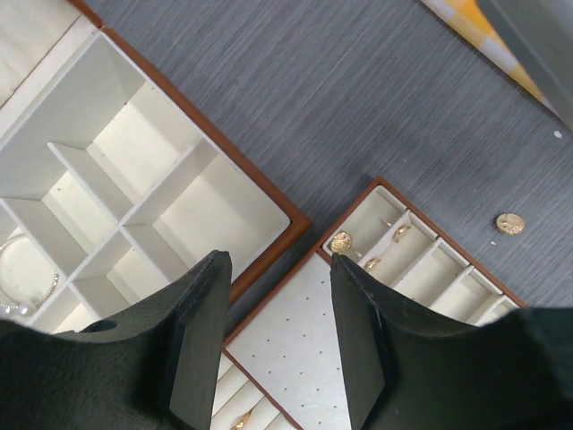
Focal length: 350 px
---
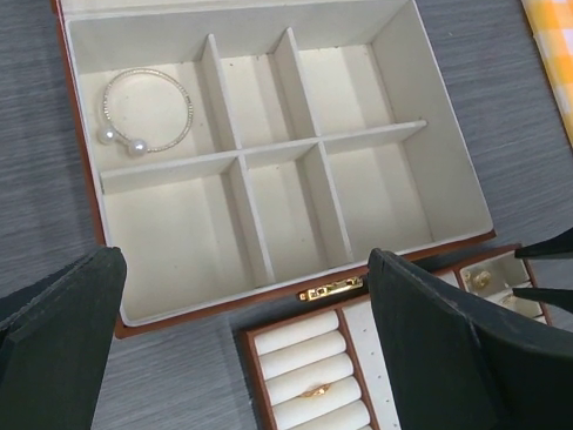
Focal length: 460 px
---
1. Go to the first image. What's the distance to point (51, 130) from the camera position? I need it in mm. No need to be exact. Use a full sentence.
The picture puts point (51, 130) at a depth of 234 millimeters.
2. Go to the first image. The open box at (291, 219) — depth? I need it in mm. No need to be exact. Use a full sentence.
The picture puts the open box at (291, 219) at a depth of 188 millimeters.
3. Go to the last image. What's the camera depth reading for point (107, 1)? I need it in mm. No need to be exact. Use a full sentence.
Looking through the camera, point (107, 1) is about 242 millimeters away.
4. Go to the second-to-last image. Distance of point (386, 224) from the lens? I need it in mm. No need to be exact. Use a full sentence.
The camera's distance to point (386, 224) comes out to 234 millimeters.
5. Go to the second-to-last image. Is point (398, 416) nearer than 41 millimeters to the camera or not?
No
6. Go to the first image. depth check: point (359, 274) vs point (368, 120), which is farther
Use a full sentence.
Comparing point (368, 120) and point (359, 274), the more distant object is point (368, 120).
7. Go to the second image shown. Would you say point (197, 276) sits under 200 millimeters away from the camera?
No
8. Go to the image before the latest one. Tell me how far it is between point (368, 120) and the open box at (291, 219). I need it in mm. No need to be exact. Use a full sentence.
Going straight from point (368, 120) to the open box at (291, 219) covers 102 millimeters.
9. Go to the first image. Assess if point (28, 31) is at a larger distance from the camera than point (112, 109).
No
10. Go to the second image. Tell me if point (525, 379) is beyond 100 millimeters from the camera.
No
